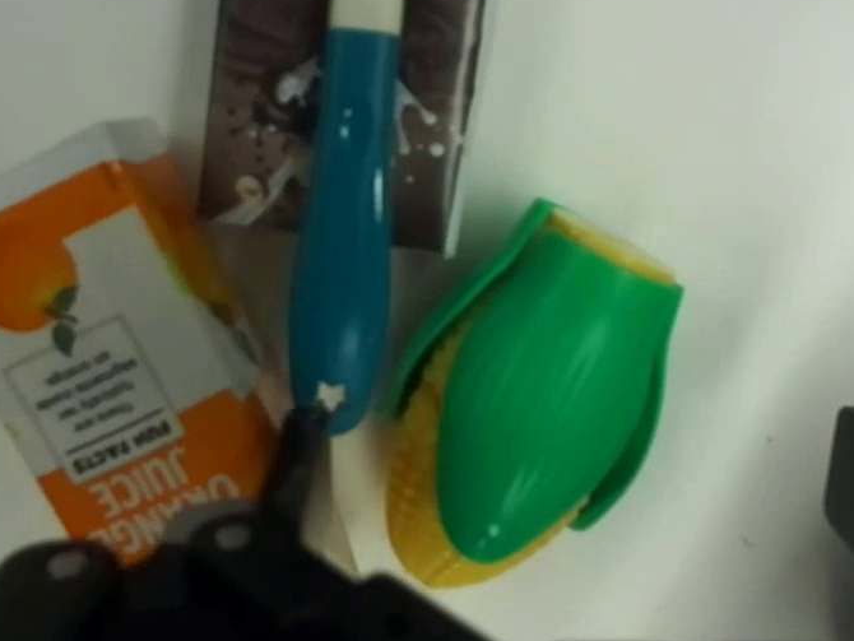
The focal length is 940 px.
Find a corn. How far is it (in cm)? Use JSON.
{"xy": [551, 408], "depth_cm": 14.4}
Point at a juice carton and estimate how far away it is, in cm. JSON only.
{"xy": [84, 356], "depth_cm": 14.4}
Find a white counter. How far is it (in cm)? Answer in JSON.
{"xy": [787, 151], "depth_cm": 18.6}
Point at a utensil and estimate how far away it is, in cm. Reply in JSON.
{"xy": [348, 230], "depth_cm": 15.3}
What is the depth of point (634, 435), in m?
0.157
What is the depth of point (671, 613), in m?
0.209
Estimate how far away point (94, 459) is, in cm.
14.8
